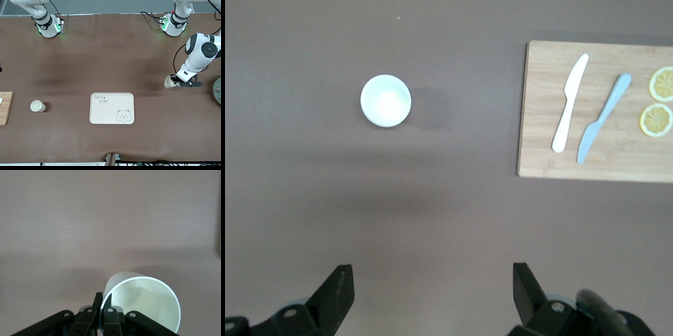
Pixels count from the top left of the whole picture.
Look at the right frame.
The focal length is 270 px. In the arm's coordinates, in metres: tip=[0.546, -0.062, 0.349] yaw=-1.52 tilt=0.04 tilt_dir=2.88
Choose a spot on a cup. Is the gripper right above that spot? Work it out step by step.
Cup: at (386, 100)
Going straight down, the gripper lands at: (445, 173)
Gap right in the picture ≈ -0.092 m
Gap up in the picture ≈ 0.128 m
Picture right, in the arm's axes = (cos(yaw), sin(yaw)) = (cos(-1.52), sin(-1.52)) = (0.051, -0.999)
Picture up, in the arm's axes = (-sin(yaw), cos(yaw)) = (0.999, 0.051)
Move = gap right · picture right + gap up · picture up = -0.092 · (0.051, -0.999) + 0.128 · (0.999, 0.051) = (0.123, 0.098) m
Target = tip + move = (0.546, -0.062) + (0.123, 0.098) = (0.669, 0.036) m
Length of the move = √(0.123² + 0.098²) = 0.157 m
Lined up (within 0.02 m)? 0.157 ≥ 0.02, so no
